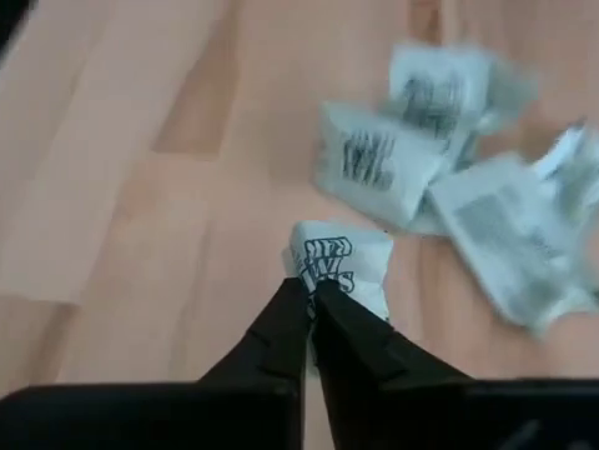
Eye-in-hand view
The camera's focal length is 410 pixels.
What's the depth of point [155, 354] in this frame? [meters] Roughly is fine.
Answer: 0.13 m.
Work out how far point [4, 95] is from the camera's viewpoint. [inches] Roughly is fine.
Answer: 8 in.
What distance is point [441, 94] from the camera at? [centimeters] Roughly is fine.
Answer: 14 cm.
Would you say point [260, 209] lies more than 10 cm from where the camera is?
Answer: Yes.
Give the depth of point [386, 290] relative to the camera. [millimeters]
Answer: 138 mm.
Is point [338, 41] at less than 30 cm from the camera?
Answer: Yes.
